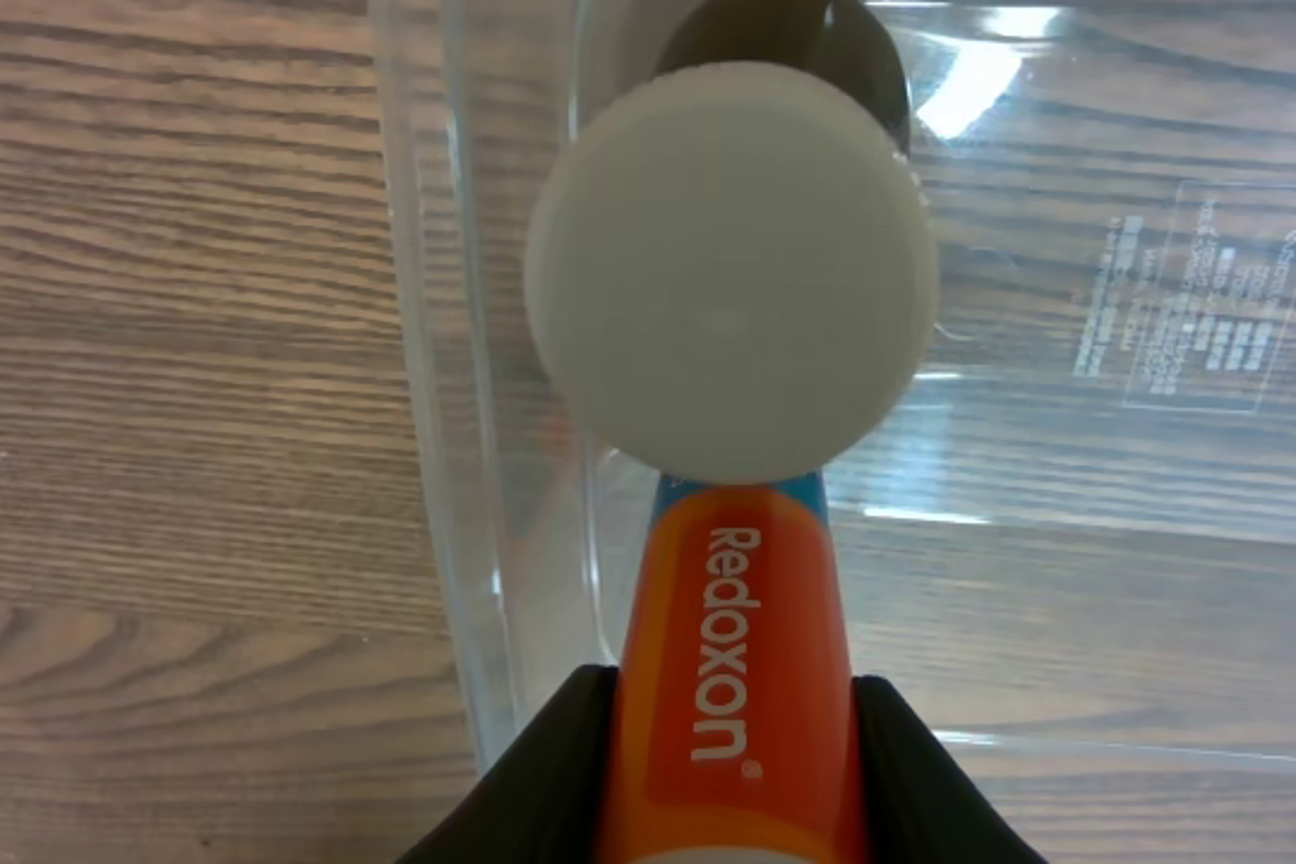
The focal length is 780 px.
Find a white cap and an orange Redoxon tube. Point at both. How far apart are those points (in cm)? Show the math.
White cap: pixel (733, 272), depth ~ 5.4 cm
Orange Redoxon tube: pixel (733, 764), depth ~ 6.8 cm
Gap across the image ~ 4.0 cm
Depth gap = 6.8 - 5.4 = 1.4 cm
Total distance = sqrt(gap across the image**2 + depth gap**2) = sqrt(4.0**2 + 1.4**2) = 4.2 cm
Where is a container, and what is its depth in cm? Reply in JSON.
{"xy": [1165, 490], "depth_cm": 18.3}
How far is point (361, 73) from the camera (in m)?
0.156
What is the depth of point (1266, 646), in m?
0.200
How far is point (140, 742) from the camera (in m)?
0.240
